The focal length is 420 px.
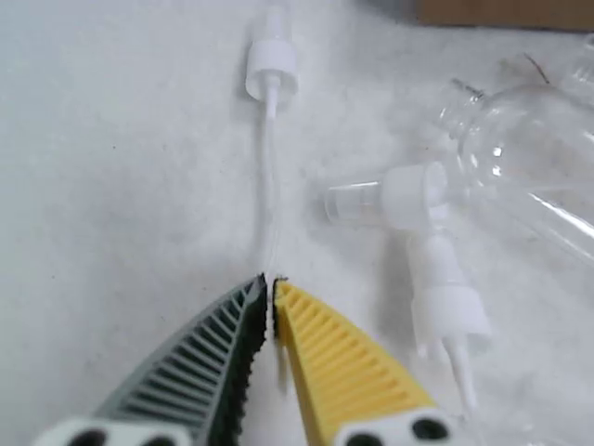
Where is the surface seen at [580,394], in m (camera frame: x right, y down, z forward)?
(0.089, 0.053, 0.131)

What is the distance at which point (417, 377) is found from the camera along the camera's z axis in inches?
5.59

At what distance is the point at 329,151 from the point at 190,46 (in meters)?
0.101

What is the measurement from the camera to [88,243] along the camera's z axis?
0.191m

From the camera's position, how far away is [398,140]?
0.173m

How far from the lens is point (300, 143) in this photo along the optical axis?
184 mm

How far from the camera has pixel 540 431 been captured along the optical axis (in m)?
0.130

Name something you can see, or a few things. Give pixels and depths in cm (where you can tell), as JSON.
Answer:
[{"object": "clear bottles", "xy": [520, 177]}, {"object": "white desk", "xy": [112, 167], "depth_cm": 20.3}]

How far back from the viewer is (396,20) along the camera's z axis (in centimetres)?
19.3

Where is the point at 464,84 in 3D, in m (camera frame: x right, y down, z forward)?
(0.069, -0.058, 0.174)

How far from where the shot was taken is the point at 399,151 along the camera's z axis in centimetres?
17.1

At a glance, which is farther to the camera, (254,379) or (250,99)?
(250,99)

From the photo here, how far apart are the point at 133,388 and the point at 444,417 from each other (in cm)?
6.2

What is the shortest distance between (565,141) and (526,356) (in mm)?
81

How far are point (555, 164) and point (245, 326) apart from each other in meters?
0.127

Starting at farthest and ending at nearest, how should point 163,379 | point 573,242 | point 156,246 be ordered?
point 156,246 → point 573,242 → point 163,379

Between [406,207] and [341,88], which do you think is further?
[341,88]

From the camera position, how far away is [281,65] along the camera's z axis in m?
0.186
